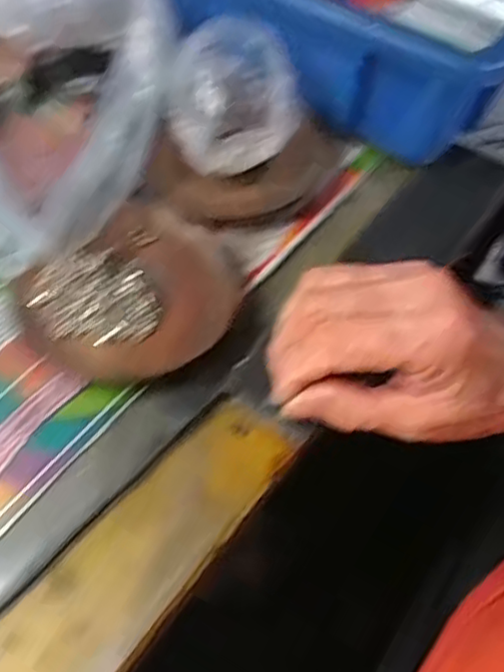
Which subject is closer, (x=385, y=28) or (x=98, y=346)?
(x=98, y=346)

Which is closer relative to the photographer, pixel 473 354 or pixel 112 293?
pixel 473 354

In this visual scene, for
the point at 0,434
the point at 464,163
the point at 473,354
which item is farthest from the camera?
the point at 464,163

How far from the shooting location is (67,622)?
25.1 centimetres

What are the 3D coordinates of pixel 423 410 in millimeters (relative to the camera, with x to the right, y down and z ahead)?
(69, 32, 273)

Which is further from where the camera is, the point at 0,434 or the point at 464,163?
the point at 464,163

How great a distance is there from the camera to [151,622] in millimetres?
262

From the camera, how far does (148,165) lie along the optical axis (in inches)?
14.73

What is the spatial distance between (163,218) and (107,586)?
0.200m

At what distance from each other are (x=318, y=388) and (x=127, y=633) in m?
0.131

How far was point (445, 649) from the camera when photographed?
0.354m

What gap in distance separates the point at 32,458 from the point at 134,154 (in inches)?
7.21

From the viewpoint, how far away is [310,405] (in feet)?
0.909

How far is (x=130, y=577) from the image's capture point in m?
0.269

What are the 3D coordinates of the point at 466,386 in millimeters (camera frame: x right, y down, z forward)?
(83, 22, 266)

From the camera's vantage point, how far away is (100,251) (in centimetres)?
35.3

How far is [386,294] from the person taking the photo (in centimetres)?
26.9

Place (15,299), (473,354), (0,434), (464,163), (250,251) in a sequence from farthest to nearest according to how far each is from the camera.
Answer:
(464,163)
(250,251)
(15,299)
(0,434)
(473,354)

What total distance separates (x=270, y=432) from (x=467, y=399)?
91 mm

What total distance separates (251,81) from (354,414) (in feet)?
0.768

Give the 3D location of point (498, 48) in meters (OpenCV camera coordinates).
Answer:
(0.123, -0.144, 0.368)

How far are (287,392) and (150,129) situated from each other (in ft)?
0.614

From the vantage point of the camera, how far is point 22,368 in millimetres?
310
